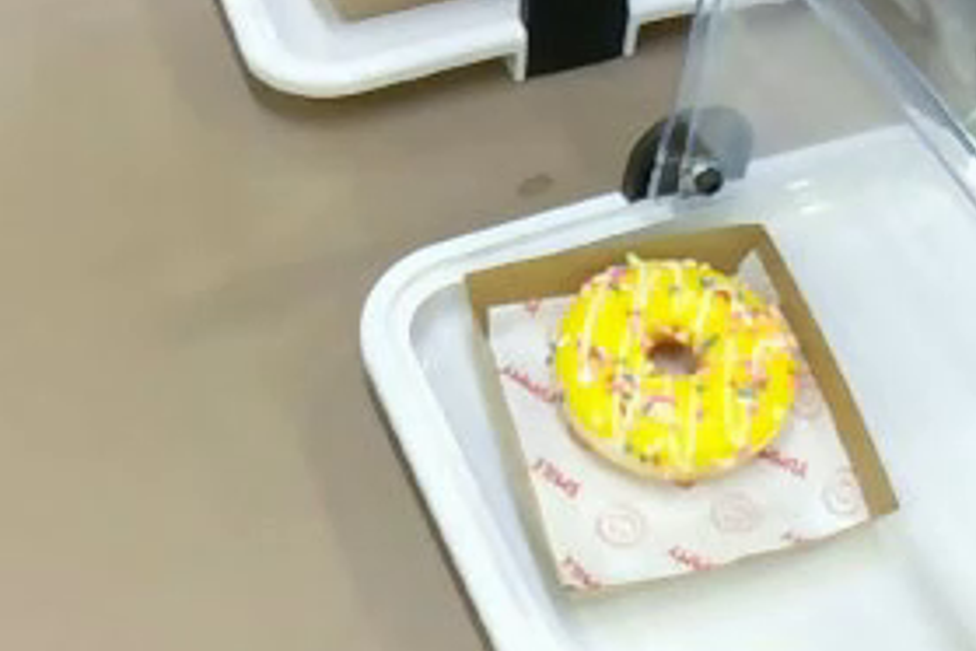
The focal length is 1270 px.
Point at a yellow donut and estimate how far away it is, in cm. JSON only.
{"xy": [676, 365], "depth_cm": 47.9}
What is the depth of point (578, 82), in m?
0.601
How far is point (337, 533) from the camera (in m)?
0.459
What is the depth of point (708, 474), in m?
0.466
